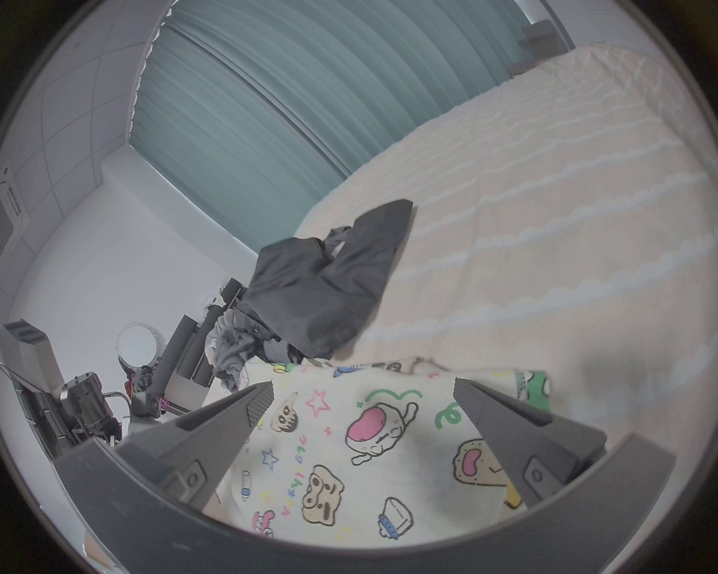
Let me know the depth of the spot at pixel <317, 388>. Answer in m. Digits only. 0.151
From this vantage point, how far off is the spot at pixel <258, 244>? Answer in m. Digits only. 2.205
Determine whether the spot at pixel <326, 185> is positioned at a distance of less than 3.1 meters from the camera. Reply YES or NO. YES.
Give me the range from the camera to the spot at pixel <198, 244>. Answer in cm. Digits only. 177.1
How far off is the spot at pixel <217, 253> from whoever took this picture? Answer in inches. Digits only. 76.3
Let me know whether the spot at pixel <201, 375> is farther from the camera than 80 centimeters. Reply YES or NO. YES.
